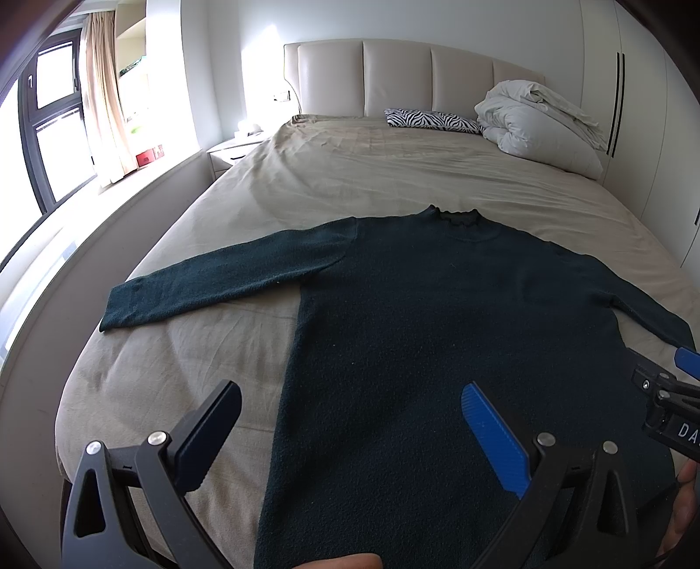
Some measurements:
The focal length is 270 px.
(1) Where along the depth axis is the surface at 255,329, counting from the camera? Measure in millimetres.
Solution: 284
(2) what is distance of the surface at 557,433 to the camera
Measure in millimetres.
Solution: 178
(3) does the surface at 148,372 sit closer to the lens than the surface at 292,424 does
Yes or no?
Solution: no
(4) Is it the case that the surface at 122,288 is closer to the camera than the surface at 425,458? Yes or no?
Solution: no
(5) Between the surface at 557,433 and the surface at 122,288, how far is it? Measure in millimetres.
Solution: 630
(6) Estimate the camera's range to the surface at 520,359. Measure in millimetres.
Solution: 245
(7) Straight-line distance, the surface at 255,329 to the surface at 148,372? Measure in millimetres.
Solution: 148
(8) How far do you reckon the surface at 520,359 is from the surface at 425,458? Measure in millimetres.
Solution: 153
